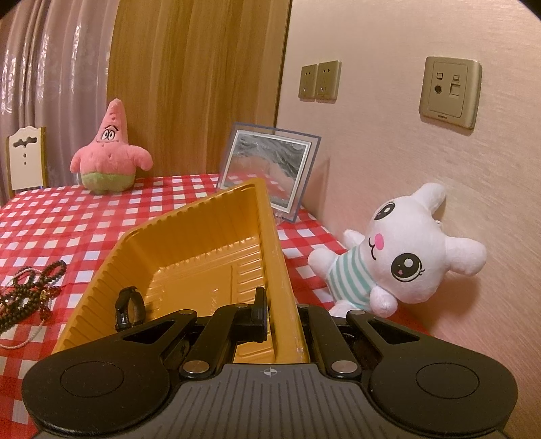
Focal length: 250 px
(1) is the camera less than 100 cm away from pixel (122, 66)
Reply YES or NO.
Solution: YES
(2) Estimate how far from the lens the pale pink textured wall near (422, 162) is. Answer in centimeters. No need to be exact. Use a full sentence.
Solution: The distance from the camera to the pale pink textured wall near (422, 162) is 27 cm.
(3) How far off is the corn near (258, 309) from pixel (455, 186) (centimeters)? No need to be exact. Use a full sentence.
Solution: I can't spot any corn.
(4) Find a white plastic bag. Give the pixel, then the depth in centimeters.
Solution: This image doesn't seem to have a white plastic bag in it.
(5) Q: distance between pixel (462, 297) and pixel (438, 72) (centimeters)? No need to be exact. Use a full sentence.
Solution: The distance separating pixel (462, 297) and pixel (438, 72) is roughly 27 cm.
(6) Where in the image do you see a beige socket plate, and how far from the camera (in centimeters)?
Solution: (449, 91), 20 cm
